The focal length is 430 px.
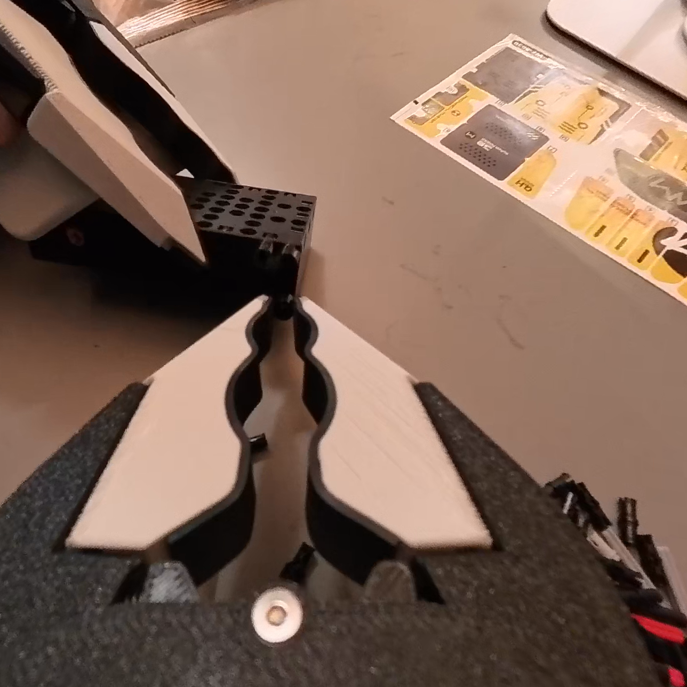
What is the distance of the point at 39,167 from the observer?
0.131 meters

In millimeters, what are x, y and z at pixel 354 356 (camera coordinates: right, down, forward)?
(2, 3, 106)

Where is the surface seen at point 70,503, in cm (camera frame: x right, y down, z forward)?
(-4.5, 2.6, 6.4)

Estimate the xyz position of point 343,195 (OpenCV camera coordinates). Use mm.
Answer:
(-3, -77, 225)

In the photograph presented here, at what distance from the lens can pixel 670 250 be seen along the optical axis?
0.235 m

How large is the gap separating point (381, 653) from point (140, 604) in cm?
3.0

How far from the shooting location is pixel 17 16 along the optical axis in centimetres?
11.7

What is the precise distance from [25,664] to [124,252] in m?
0.145

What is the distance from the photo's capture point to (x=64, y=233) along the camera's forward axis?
15.5 cm

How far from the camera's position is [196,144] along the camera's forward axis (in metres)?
0.183

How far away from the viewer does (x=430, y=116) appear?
262 mm

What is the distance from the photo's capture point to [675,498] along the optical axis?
17.6 centimetres

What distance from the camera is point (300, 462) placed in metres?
0.160

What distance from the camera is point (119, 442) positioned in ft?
0.249
